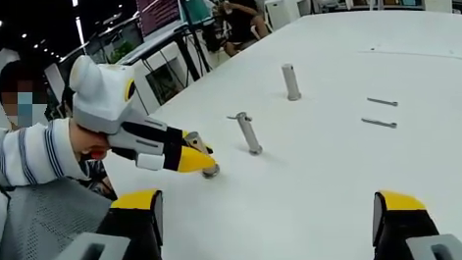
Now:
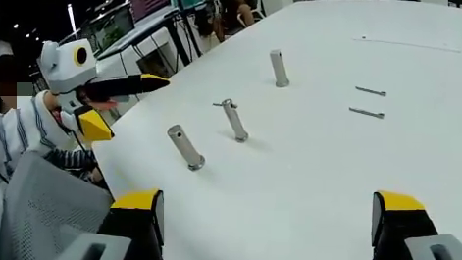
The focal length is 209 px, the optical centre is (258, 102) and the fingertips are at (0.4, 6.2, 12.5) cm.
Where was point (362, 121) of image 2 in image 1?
[374, 132]
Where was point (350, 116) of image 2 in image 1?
[363, 126]
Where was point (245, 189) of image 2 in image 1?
[260, 200]
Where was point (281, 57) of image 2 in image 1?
[292, 70]
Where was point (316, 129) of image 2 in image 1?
[329, 140]
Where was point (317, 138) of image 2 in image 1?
[331, 150]
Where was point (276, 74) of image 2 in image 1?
[288, 87]
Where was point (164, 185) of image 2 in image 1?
[176, 195]
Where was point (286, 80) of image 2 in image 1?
[298, 94]
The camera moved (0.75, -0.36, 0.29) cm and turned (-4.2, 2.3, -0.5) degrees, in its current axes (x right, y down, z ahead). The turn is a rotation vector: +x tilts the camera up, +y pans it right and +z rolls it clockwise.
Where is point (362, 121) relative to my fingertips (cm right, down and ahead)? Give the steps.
In image 1: (374, 132)
Lens distortion: too large to triangulate
Depth by eye ≈ 24.5 cm
Right of the camera ≈ 13.5 cm
Down from the camera ≈ 2.5 cm
From the fingertips = (right, down, depth) - fingertips = (13.5, 2.5, 24.5) - (0.4, 6.2, 12.5) = (13.1, -3.7, 12.0) cm
If I closed now, would that point be between the fingertips? no
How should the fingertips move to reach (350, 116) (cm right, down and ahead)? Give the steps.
In image 1: (363, 126)
Lens distortion: too large to triangulate
Depth by eye ≈ 26.1 cm
Right of the camera ≈ 12.5 cm
Down from the camera ≈ 1.9 cm
From the fingertips = (right, down, depth) - fingertips = (12.5, 1.9, 26.1) - (0.4, 6.2, 12.5) = (12.1, -4.3, 13.6) cm
If I closed now, would that point be between the fingertips? no
